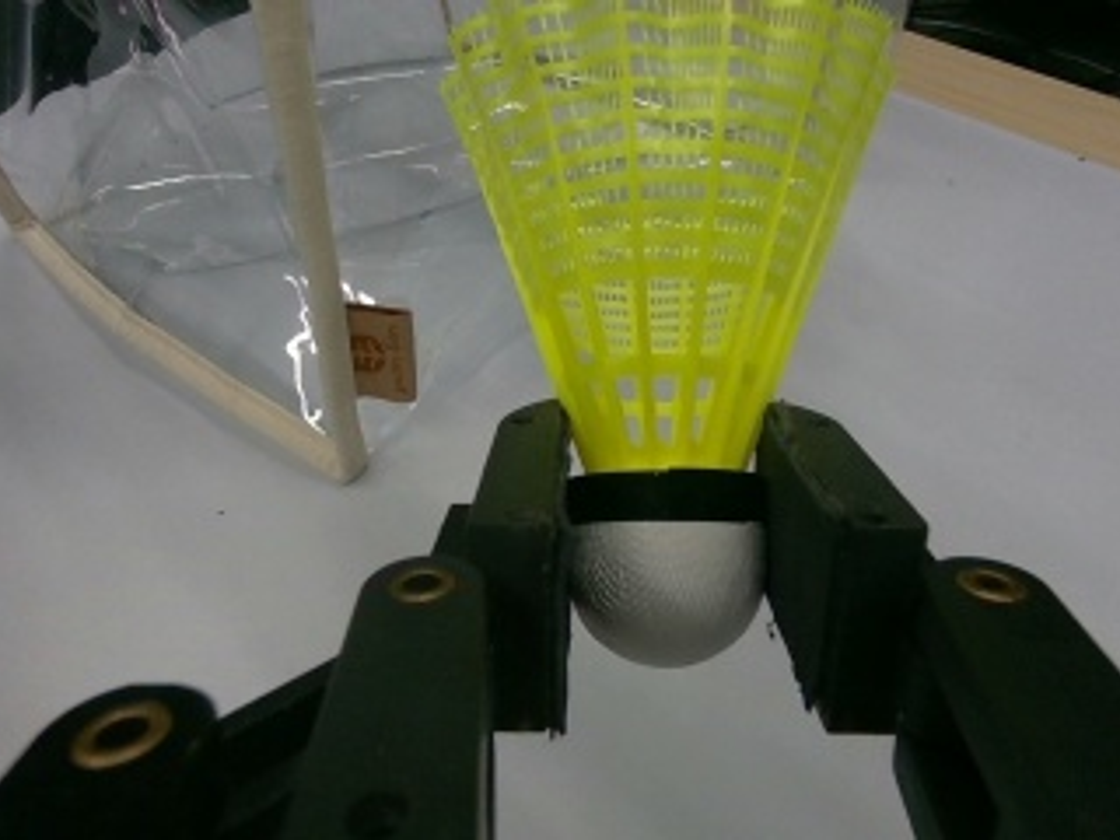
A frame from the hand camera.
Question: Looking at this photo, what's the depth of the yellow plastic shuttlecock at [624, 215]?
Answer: approx. 3.0 inches

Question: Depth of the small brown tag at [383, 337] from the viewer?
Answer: approx. 7.9 inches

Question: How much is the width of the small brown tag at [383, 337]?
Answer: approx. 0.7 inches

